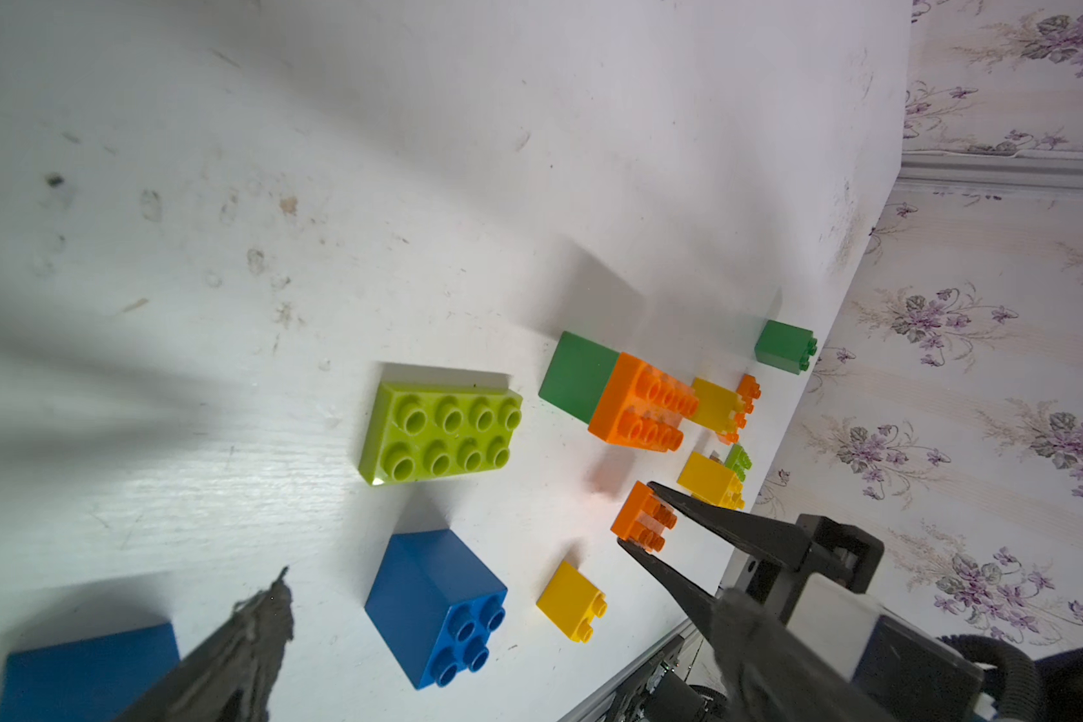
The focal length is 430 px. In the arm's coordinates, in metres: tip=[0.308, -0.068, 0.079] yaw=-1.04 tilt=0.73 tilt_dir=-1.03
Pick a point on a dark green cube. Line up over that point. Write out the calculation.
Dark green cube: pixel (583, 363)
Spot straight below the gripper: (357, 457)
Offset right in the picture ≈ 0.098 m
Offset up in the picture ≈ 0.004 m
Picture right, in the arm's axes = (cos(yaw), sin(yaw)) = (cos(-1.04), sin(-1.04)) = (0.506, -0.862)
Picture up, in the arm's axes = (-sin(yaw), cos(yaw)) = (0.862, 0.506)
Move = offset right × picture right + offset up × picture up = 0.098 × (0.506, -0.862) + 0.004 × (0.862, 0.506) = (0.053, -0.082) m
Goal = tip + move = (0.308, -0.068) + (0.053, -0.082) = (0.361, -0.150) m
Distance to move = √(0.053² + (-0.082)²) = 0.098 m
Lined up before the move (within 0.02 m)? 0.098 ≥ 0.02, so no
